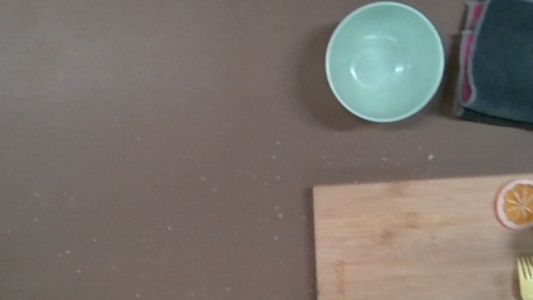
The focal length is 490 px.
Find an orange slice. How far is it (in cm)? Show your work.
Pixel: (522, 201)
Endpoints: (521, 179), (521, 228)
Span in the image = 228 - 179 = 49 px
Real span ≈ 5.5 cm
Distance = focal length · real span / span in the image = 490 · 5.5 / 49 = 55.0 cm
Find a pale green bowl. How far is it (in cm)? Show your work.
Pixel: (386, 48)
Endpoints: (384, 1), (384, 121)
Span in the image = 121 - 1 = 120 px
Real span ≈ 12.0 cm
Distance = focal length · real span / span in the image = 490 · 12.0 / 120 = 49.0 cm
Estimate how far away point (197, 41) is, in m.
0.552
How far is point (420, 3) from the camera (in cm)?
54.2
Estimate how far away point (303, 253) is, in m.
0.582
